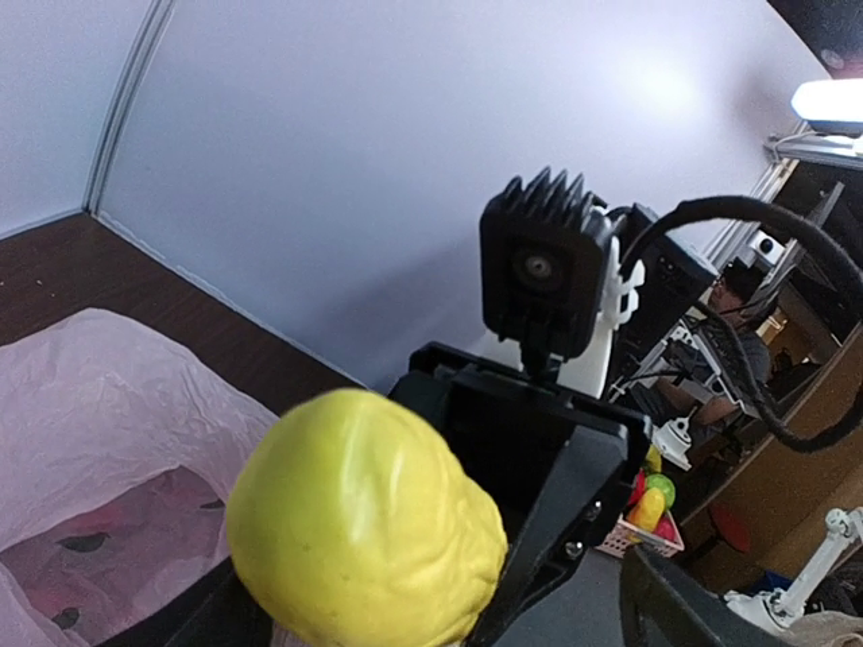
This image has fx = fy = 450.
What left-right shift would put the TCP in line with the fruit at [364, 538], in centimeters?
left: 1.1
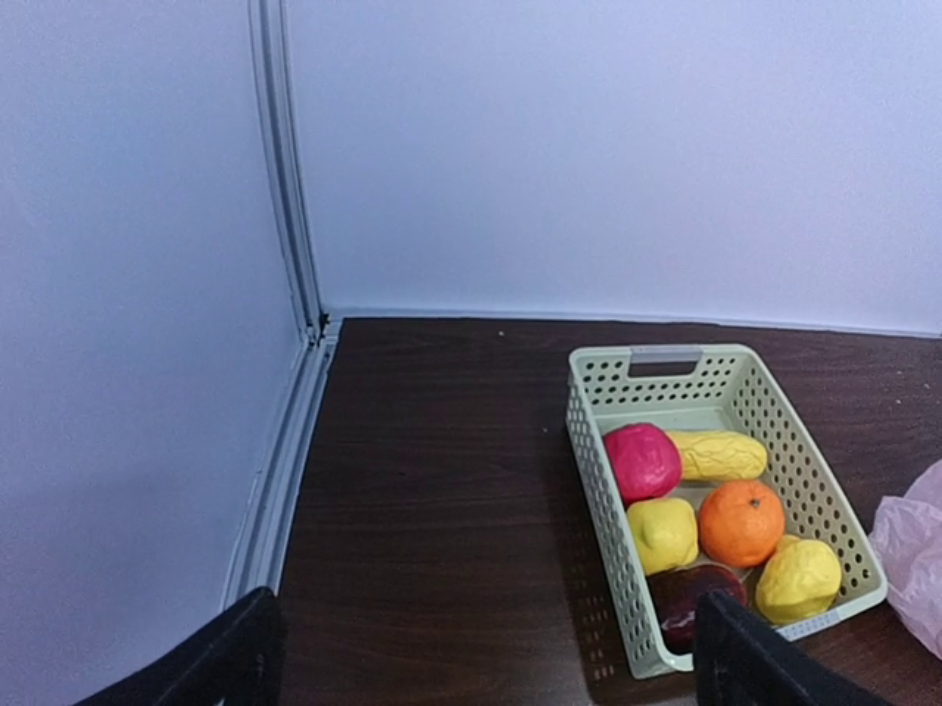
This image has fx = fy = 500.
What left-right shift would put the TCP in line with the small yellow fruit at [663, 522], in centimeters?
right: 12.6
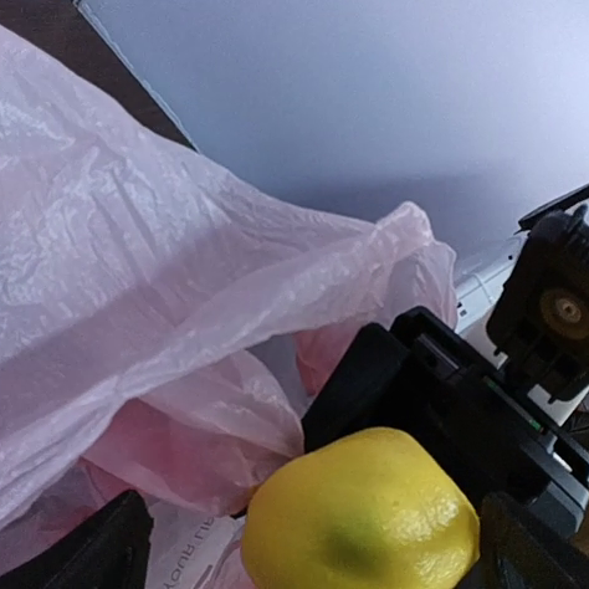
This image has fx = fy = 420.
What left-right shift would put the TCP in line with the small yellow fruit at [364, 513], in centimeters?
right: 1.1
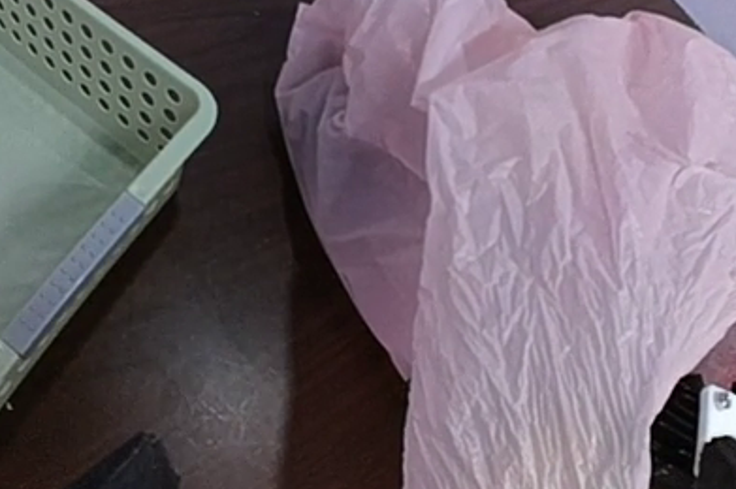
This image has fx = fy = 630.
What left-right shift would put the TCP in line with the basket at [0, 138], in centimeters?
left: 24.0
